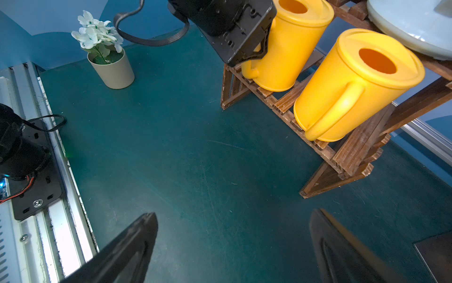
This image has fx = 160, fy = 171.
Q: how wide would u say the small yellow watering can seen at <369, 69> is
No need to be exact.
A: About 9 centimetres.
Q: Nearer to camera: the small potted white flower, or the small yellow watering can seen at <369, 69>?
A: The small yellow watering can is closer.
